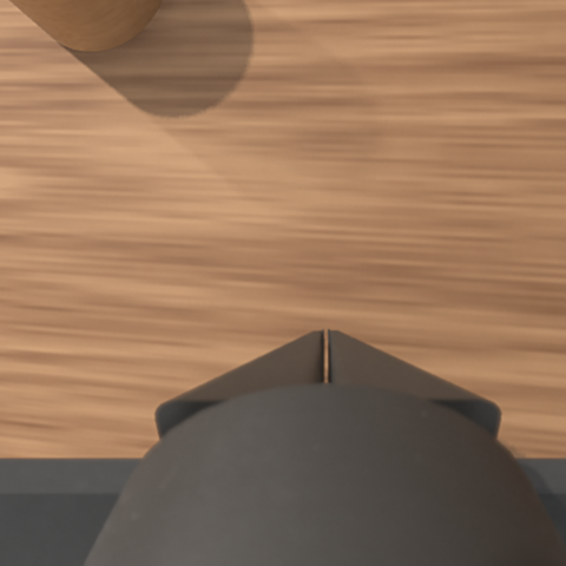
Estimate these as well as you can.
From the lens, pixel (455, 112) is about 0.111 metres away.
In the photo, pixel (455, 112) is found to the right of the gripper.
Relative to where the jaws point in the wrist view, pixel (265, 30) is 0.080 metres up.
